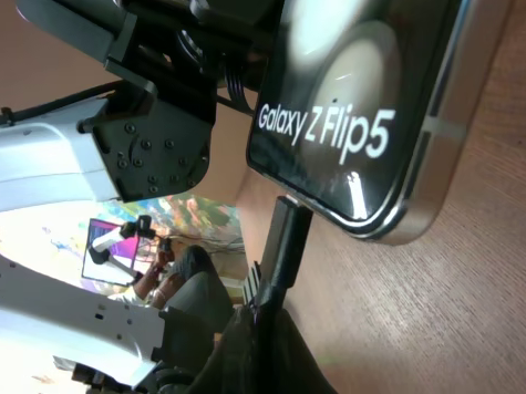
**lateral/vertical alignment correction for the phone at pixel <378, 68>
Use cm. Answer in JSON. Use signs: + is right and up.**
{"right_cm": 1.6, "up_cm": 6.6}

